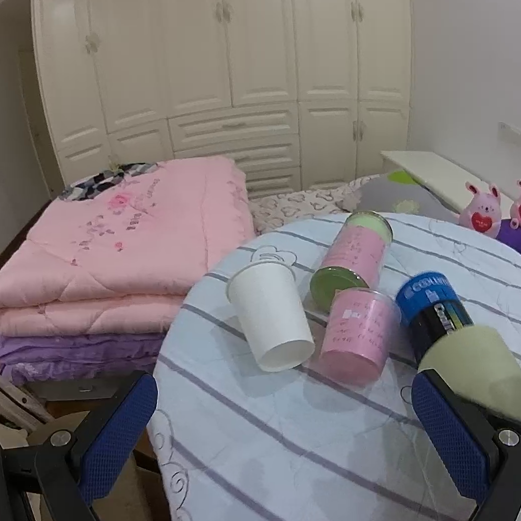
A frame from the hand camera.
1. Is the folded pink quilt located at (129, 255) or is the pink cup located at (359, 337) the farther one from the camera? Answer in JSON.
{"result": "folded pink quilt"}
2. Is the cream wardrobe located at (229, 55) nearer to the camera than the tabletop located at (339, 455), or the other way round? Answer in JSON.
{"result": "tabletop"}
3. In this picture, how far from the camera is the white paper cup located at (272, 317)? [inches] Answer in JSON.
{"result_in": 10.1}
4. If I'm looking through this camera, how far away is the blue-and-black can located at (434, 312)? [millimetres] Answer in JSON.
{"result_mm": 247}
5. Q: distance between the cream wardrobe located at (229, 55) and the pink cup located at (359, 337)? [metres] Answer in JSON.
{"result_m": 1.784}
